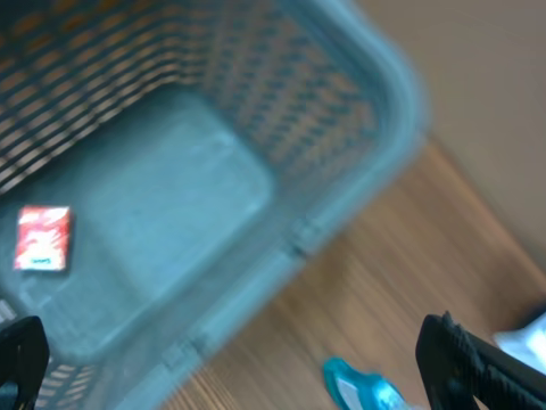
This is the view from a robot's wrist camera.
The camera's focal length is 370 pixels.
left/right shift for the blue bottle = 13.7 cm right
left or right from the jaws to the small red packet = left
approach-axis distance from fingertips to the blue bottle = 19.5 cm
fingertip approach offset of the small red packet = 29.1 cm
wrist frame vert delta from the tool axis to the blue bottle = 28.2 cm down
